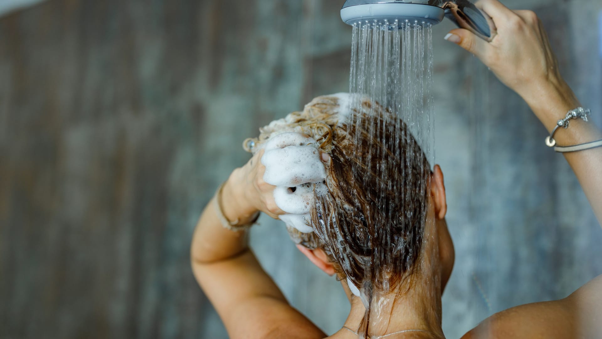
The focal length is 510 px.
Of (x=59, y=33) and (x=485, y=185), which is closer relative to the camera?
(x=485, y=185)

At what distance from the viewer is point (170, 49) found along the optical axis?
250cm

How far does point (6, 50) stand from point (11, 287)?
1.44 metres

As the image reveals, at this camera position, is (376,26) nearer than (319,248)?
Yes

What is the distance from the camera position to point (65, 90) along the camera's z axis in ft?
9.56

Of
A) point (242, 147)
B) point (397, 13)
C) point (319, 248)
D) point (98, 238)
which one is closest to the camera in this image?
point (397, 13)

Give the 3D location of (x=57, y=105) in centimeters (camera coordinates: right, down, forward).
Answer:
(-140, -36, 295)

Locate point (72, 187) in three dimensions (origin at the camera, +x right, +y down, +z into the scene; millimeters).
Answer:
(-1272, 100, 2857)

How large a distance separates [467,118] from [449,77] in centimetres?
14

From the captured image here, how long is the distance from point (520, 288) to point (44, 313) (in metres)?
2.77

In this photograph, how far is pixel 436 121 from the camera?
1507mm

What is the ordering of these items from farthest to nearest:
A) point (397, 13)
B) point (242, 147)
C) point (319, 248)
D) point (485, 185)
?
1. point (242, 147)
2. point (485, 185)
3. point (319, 248)
4. point (397, 13)

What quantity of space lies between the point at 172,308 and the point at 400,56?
1967 mm

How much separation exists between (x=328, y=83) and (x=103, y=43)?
1.48 m

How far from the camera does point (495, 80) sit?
3.57 ft

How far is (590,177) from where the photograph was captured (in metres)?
0.79

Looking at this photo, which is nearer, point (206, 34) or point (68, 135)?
point (206, 34)

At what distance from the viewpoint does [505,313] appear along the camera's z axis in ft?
2.55

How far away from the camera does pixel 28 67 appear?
305 centimetres

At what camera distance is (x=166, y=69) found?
2516 mm

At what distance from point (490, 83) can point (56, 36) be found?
8.75 feet

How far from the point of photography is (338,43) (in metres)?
1.90

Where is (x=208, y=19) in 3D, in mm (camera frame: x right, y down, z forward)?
(-428, -692, 2371)
